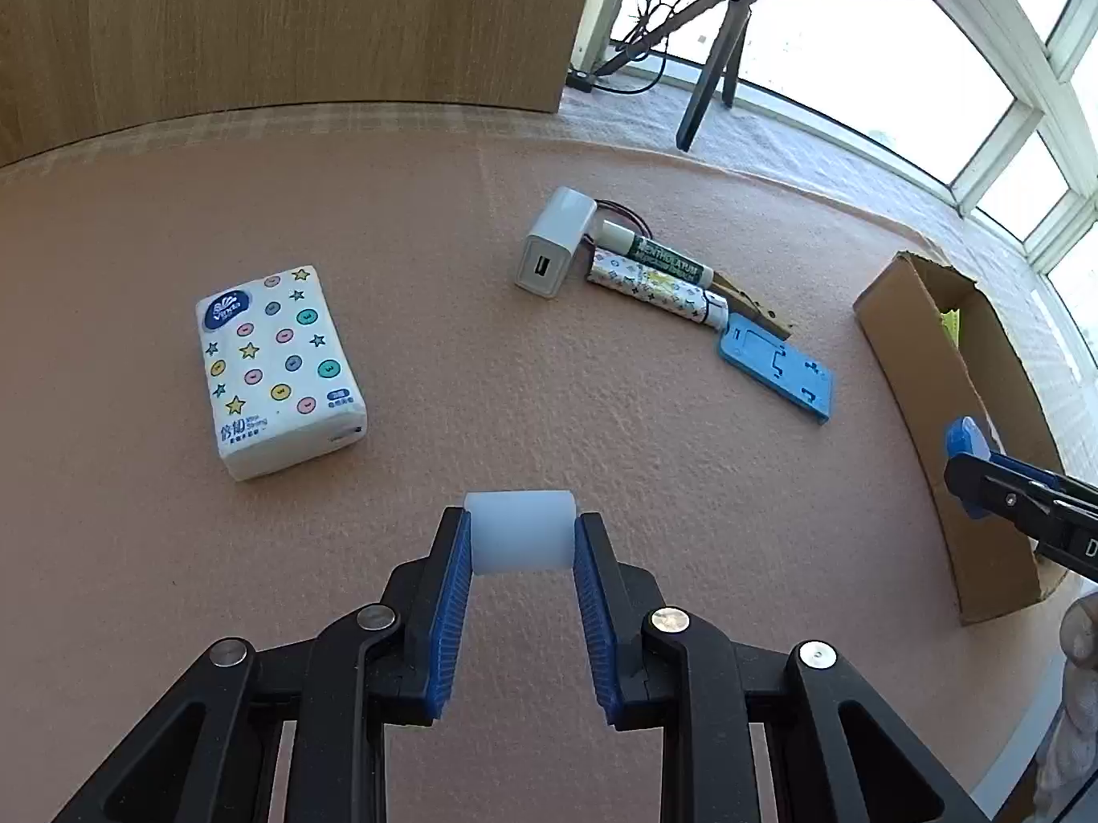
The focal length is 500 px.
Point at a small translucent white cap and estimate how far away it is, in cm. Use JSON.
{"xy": [517, 528], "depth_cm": 12.1}
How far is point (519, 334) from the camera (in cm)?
22.8
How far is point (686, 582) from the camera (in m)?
0.183
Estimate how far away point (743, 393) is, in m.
0.242
